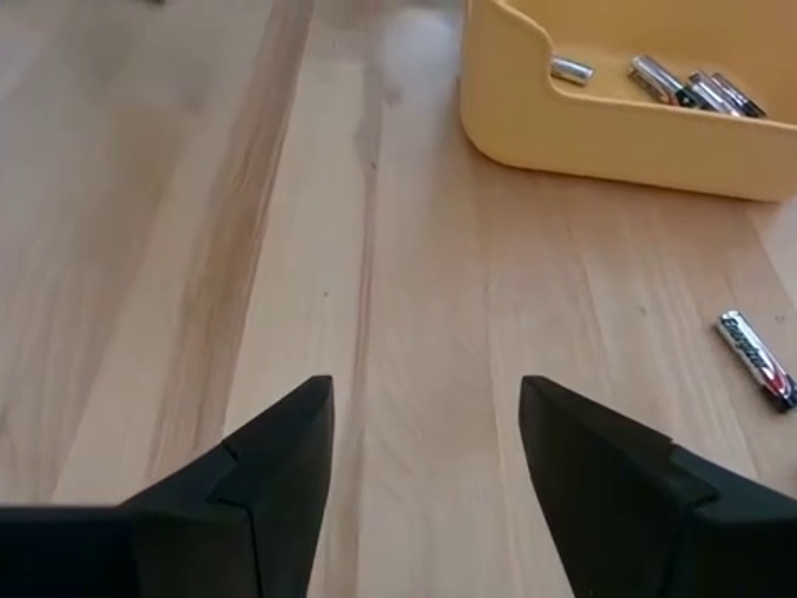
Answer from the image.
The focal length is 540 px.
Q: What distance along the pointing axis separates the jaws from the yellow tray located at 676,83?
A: Approximately 0.232 metres
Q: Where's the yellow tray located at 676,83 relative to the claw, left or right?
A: Right
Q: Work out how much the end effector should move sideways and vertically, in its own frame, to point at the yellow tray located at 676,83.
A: Right 0.158 metres and up 0.066 metres
